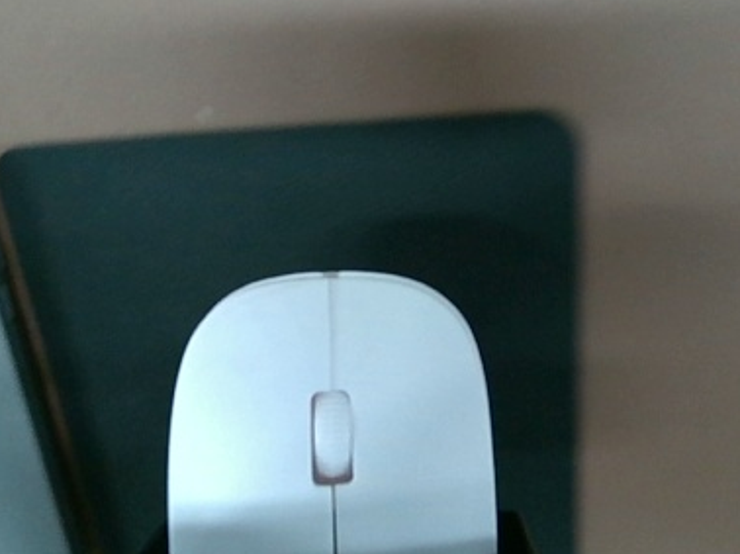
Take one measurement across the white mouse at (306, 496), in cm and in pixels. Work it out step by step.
Actual span ≈ 5.9 cm
Opposite edges: (169, 496), (494, 496)
Span in pixels = 494 − 169 = 325 px
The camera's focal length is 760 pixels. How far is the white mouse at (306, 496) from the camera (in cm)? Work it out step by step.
Depth = focal length × actual span / span in pixels = 760 × 5.9 / 325 = 13.8 cm
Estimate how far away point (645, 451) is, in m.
0.232
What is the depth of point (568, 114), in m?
0.198
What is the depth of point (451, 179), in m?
0.205
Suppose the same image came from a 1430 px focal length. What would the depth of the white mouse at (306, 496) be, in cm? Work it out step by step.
Depth = focal length × actual span / span in pixels = 1430 × 5.9 / 325 = 26.0 cm
